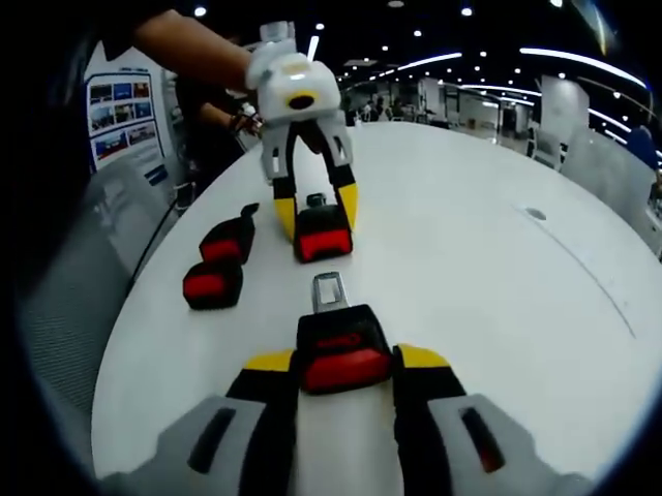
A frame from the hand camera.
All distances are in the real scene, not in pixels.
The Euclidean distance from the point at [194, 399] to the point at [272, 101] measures 9.3 inches.
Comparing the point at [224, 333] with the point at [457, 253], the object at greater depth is the point at [457, 253].
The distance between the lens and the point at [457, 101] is 163.5 inches.
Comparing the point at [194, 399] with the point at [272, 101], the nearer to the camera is the point at [194, 399].
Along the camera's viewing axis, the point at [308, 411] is 3.9 inches out.
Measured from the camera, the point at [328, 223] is 7.7 inches away.
